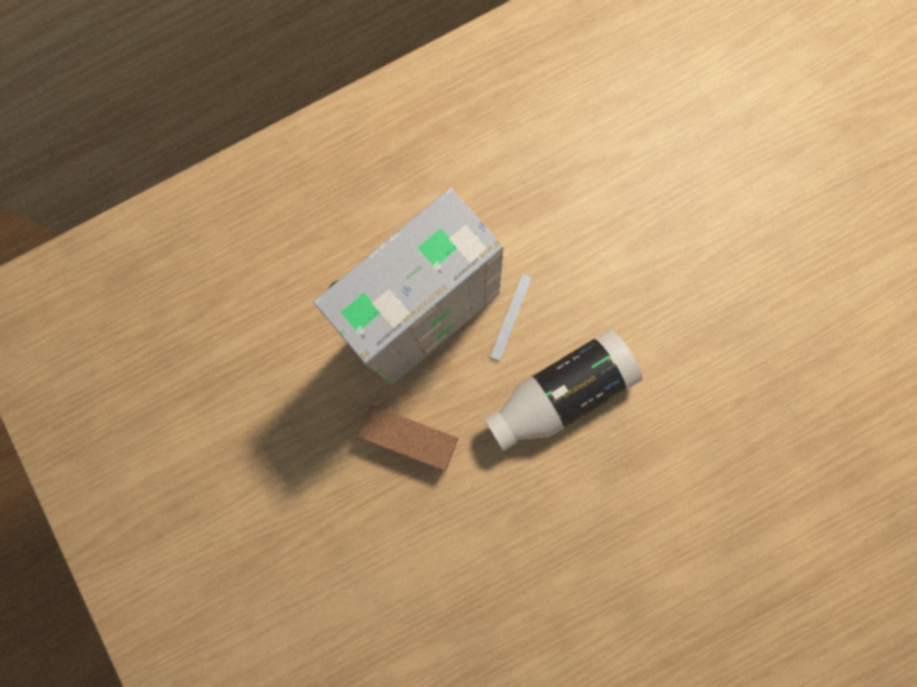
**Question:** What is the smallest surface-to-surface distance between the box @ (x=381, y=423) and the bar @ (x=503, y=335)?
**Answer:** ~73 mm

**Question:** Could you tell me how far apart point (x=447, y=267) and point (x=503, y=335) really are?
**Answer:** ~169 mm

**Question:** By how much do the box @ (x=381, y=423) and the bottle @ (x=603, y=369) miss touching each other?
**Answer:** ~26 mm

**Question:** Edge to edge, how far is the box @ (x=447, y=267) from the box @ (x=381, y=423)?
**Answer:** ~22 mm

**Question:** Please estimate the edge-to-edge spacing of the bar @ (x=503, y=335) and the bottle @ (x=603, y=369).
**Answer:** ~31 mm

